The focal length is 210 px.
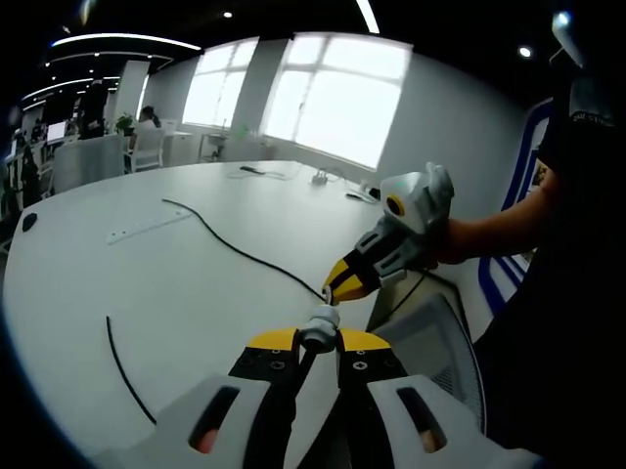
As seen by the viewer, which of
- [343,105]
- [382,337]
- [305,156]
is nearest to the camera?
[382,337]

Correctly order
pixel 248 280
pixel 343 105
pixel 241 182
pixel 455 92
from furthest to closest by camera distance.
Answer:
1. pixel 343 105
2. pixel 455 92
3. pixel 241 182
4. pixel 248 280

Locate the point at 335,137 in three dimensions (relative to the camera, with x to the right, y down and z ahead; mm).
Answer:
(257, -1299, 2475)

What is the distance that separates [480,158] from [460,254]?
2.452 meters

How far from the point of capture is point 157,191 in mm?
630

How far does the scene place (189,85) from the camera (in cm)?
321.0

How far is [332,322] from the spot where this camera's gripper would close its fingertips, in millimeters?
9

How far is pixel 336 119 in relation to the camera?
2.392 meters

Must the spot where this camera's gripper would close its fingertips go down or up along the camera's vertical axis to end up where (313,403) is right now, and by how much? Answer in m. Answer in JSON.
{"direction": "down", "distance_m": 0.172}

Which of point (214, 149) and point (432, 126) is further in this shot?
point (214, 149)

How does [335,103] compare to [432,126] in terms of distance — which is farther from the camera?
[335,103]

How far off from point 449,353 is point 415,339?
0.078m

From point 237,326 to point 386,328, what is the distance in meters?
0.259

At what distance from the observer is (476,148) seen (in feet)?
5.574

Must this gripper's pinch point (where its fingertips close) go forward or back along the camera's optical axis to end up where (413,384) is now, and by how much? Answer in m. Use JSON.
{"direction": "back", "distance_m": 0.061}

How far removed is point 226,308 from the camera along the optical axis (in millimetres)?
328

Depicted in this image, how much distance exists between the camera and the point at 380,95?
204.6 cm

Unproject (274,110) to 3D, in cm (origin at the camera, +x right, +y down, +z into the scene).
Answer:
(-64.1, -193.1, 270.9)

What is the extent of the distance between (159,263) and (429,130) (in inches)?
102.73

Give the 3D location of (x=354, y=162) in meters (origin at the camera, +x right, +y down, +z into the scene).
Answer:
(0.481, -0.933, 2.457)

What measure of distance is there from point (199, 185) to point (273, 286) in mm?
670

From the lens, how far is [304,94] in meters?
2.439

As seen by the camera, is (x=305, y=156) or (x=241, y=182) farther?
(x=305, y=156)

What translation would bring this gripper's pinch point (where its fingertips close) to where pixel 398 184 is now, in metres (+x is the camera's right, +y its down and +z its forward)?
(0.087, -0.116, 0.094)

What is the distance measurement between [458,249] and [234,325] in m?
0.357

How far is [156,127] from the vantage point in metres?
1.898

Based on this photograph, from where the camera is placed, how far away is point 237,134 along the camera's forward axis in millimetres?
2974
